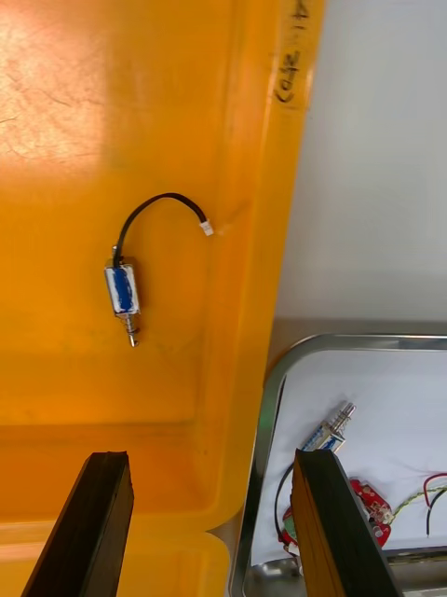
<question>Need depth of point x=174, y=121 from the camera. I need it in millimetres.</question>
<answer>188 millimetres.</answer>
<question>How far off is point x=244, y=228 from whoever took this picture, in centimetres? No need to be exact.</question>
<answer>15 centimetres.</answer>
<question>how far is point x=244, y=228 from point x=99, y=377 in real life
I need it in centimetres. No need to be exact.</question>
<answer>14 centimetres.</answer>
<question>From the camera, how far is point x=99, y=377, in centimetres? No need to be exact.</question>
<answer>23 centimetres.</answer>
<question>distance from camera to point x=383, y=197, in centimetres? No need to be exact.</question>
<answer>22 centimetres.</answer>
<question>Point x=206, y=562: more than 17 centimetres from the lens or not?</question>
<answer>Yes.</answer>
